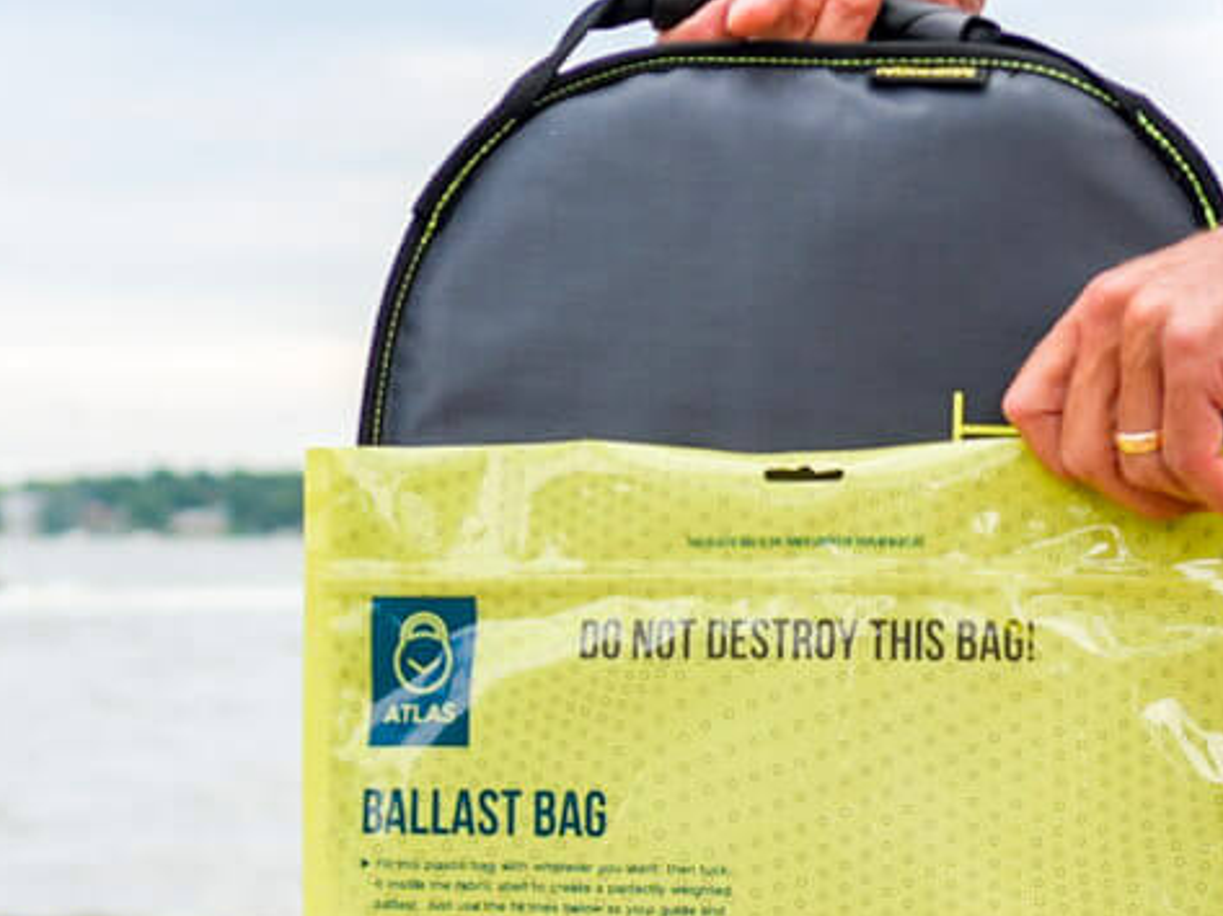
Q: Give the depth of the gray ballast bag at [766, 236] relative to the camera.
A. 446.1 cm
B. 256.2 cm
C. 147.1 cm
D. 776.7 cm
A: C
